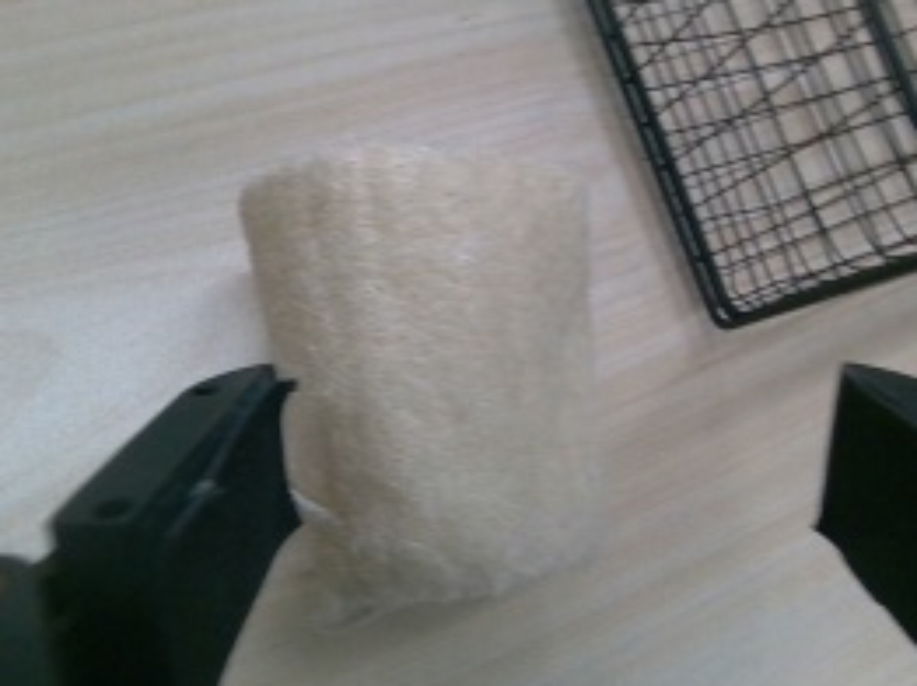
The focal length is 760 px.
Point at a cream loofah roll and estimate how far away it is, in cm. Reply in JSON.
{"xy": [418, 246], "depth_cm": 12.3}
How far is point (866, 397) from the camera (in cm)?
8.9
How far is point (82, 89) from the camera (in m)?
0.172
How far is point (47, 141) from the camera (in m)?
0.169
